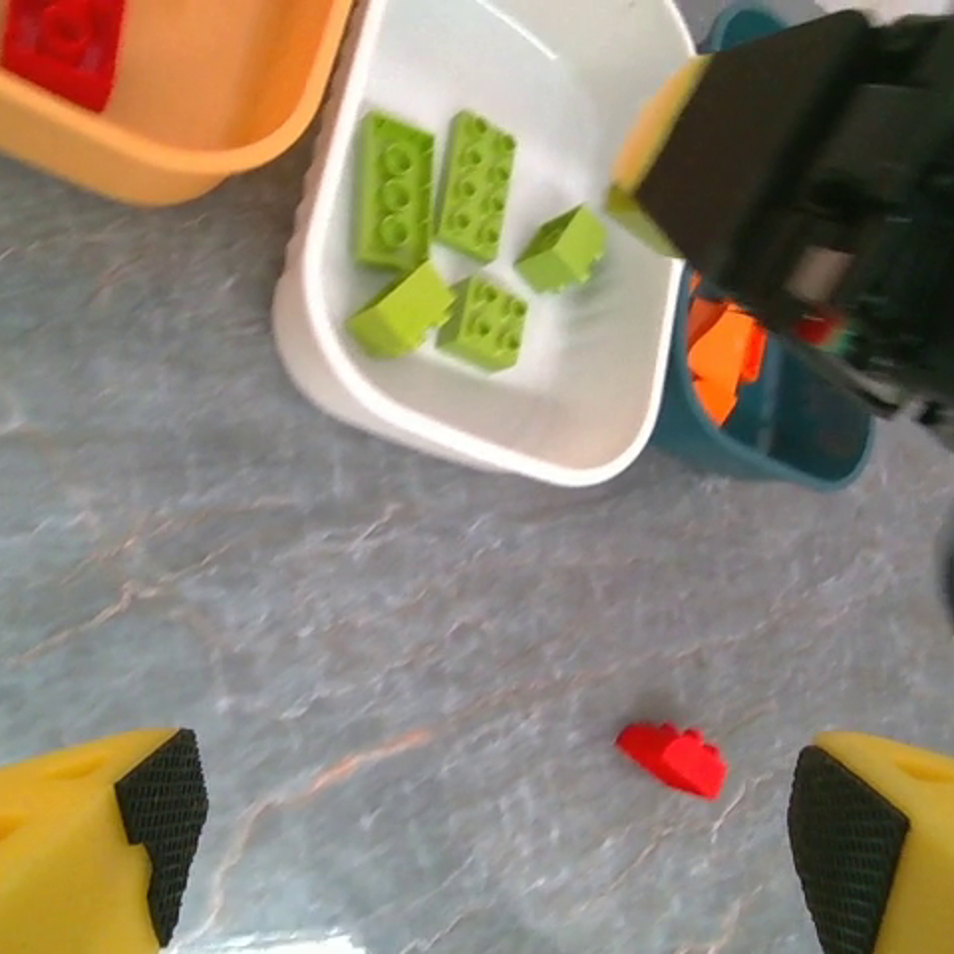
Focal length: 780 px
does the gripper need to shift right to line up with the orange tub seen at (221, 80)
Write 1 for yes and 0 for no.
Answer: 0
How far in front of the end effector tip, along its axis, is the orange tub seen at (221, 80)?
Answer: Approximately 26cm.
